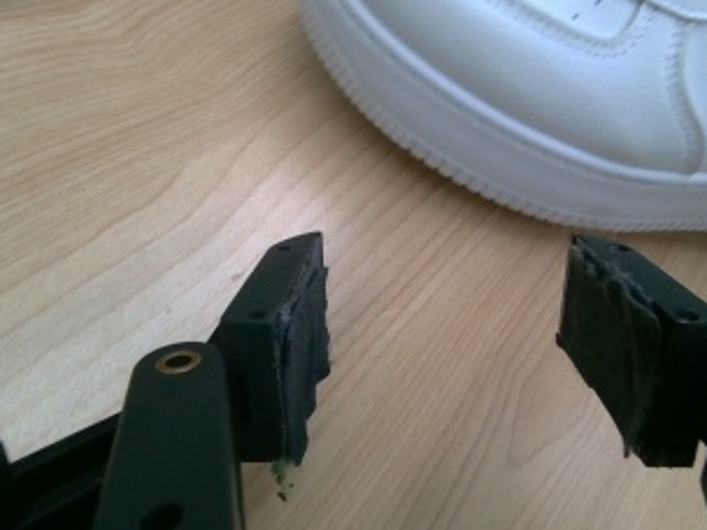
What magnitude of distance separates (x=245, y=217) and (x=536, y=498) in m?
0.119

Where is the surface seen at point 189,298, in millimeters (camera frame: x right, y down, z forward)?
(-43, 9, 138)

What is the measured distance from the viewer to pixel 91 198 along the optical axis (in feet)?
0.464

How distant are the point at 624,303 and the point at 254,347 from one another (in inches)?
2.29

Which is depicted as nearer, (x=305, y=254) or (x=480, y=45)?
(x=305, y=254)

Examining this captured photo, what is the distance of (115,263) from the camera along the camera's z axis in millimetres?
136

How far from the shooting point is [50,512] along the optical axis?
0.198ft

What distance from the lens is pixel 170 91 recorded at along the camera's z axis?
6.36 inches

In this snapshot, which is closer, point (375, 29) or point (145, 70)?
point (375, 29)

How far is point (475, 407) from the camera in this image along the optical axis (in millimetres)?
149

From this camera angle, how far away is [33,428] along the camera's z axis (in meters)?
0.117

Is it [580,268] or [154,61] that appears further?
[154,61]

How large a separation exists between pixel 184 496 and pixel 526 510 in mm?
123

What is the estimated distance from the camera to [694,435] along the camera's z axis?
7.2cm

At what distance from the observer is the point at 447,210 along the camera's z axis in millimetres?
175

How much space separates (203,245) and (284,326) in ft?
0.258

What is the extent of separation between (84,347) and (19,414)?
0.061 ft

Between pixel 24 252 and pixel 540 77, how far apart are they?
0.462 feet

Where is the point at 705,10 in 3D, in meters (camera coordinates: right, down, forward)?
(0.095, -0.069, 0.127)

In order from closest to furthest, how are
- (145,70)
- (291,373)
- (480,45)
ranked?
(291,373)
(480,45)
(145,70)

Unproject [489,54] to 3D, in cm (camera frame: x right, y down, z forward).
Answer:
(3.7, -5.7, 13.3)

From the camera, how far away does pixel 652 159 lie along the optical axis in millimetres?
144

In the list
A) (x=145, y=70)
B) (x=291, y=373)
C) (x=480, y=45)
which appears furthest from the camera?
(x=145, y=70)
